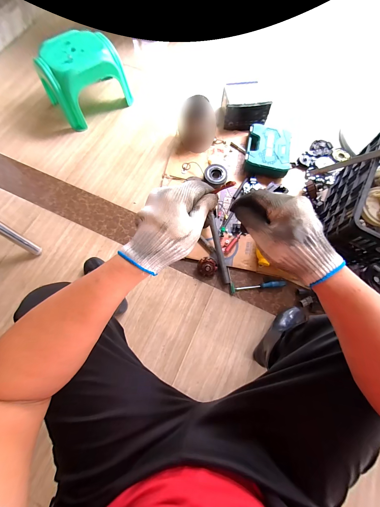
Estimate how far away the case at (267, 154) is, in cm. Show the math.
Opposite edges: (267, 126), (267, 177)
True size ≈ 22.9 cm
Apparent size = 177 - 126 = 51 px
Focal length ≈ 210 px
Distance = focal length × true size / apparent size = 210 × 22.9 / 51 = 94.3 cm
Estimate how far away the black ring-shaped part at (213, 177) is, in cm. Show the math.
Opposite edges: (203, 175), (227, 175)
True size ≈ 10.6 cm
Apparent size = 227 - 203 = 24 px
Distance = focal length × true size / apparent size = 210 × 10.6 / 24 = 92.8 cm
